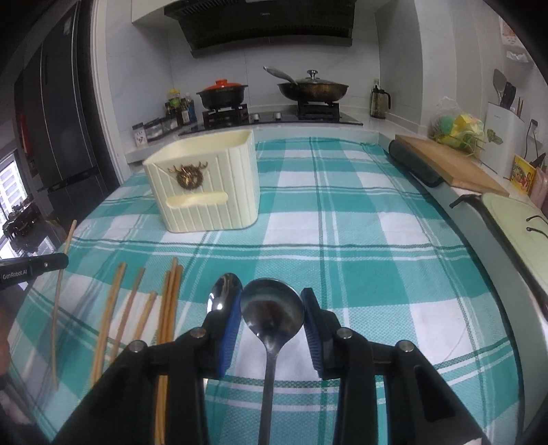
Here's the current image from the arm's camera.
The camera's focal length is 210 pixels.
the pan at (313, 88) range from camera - 0.669 m
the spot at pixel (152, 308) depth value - 0.209 m
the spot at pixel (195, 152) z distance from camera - 0.348 m
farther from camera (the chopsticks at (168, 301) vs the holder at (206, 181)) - The holder
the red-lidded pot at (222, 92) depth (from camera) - 0.750 m
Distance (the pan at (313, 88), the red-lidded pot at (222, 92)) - 0.394 m
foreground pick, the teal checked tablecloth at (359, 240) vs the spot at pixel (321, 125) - The teal checked tablecloth at (359, 240)
